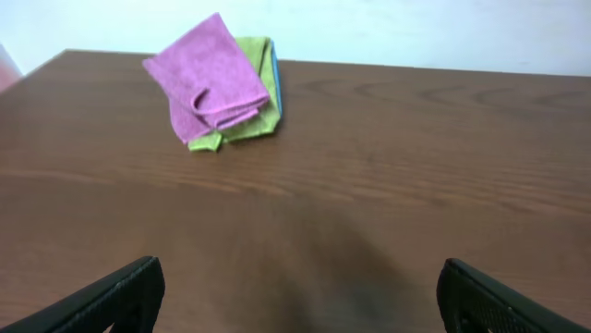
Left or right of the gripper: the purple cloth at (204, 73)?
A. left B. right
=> A
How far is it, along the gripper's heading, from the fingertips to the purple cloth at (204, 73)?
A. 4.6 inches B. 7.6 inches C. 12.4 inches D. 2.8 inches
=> C
